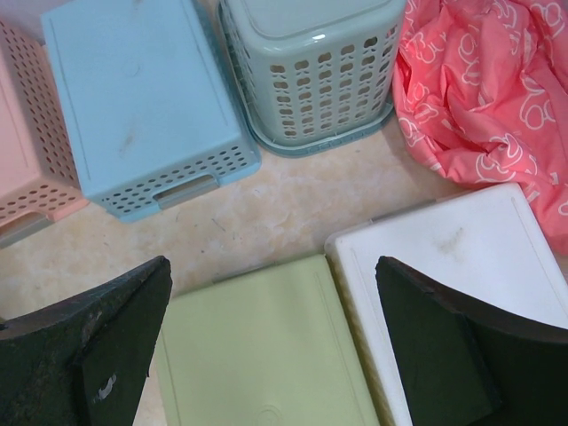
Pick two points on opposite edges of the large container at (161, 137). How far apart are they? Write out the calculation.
True size ≈ 18.7 cm
Edges: (67, 125), (216, 66)
Apparent size = √((216 − 67)² + (125 − 66)²) = 160 px
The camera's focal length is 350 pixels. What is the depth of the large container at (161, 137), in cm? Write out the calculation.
Distance = focal length × true size ÷ apparent size = 350 × 18.7 ÷ 160 = 40.9 cm
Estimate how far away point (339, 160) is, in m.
0.447
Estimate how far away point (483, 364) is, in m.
0.074
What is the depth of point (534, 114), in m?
0.347
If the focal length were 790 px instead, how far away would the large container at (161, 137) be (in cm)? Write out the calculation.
Distance = focal length × true size ÷ apparent size = 790 × 18.7 ÷ 160 = 92.3 cm
